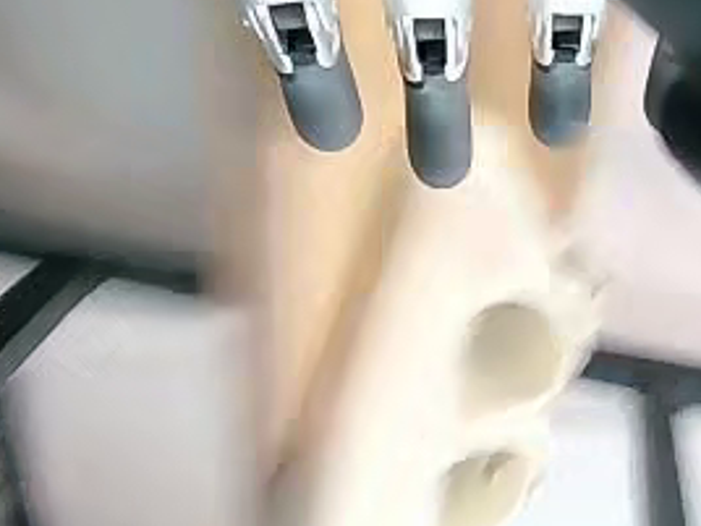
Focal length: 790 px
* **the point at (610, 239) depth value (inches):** 15.6
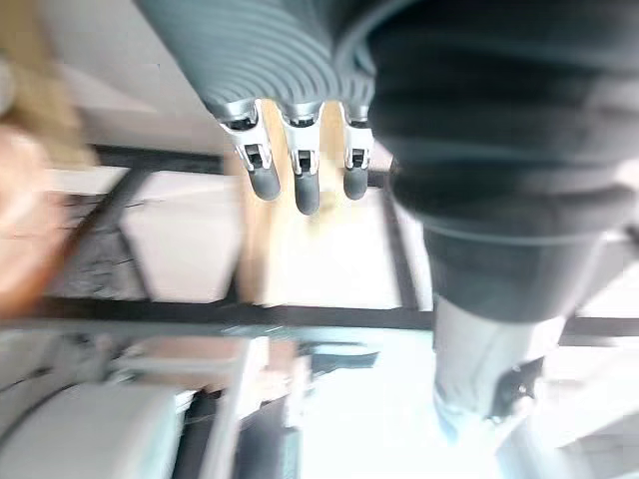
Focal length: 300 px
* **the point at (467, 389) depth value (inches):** 2.8
